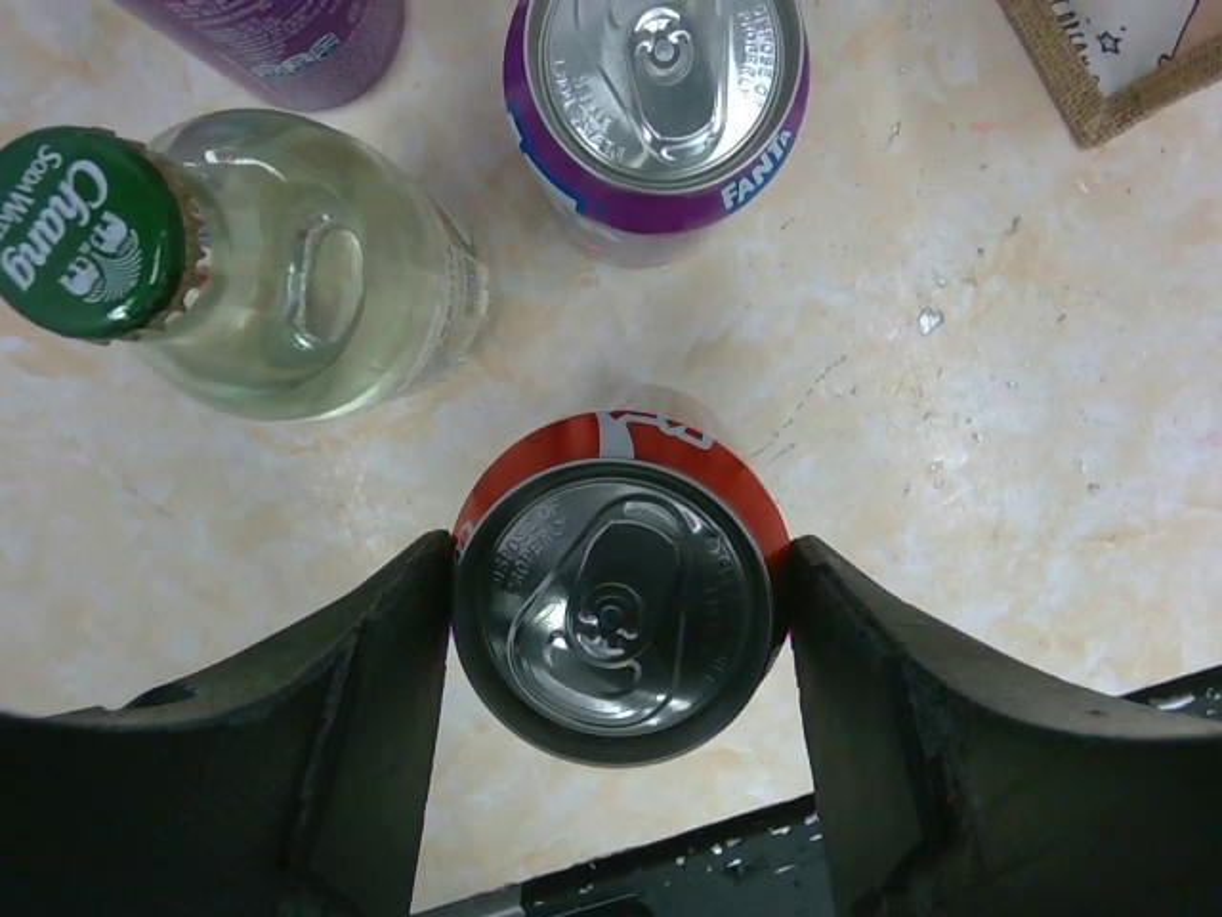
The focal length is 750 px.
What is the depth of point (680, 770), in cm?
29.1
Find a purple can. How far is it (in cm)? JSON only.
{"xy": [308, 56], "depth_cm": 20.1}
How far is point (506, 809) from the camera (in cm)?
29.2
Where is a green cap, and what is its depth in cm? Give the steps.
Position in the image: (90, 218)
Edge pixels: (93, 128), (93, 339)
Size in pixels = 339 − 128 = 211 px
True size ≈ 2.6 cm
Depth = focal length × true size / size in pixels = 750 × 2.6 / 211 = 9.2 cm
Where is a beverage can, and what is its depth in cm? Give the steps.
Position in the image: (621, 543)
Edge pixels: (621, 411), (621, 765)
Size in pixels = 765 − 411 = 354 px
True size ≈ 6.4 cm
Depth = focal length × true size / size in pixels = 750 × 6.4 / 354 = 13.6 cm
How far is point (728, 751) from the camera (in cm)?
29.0
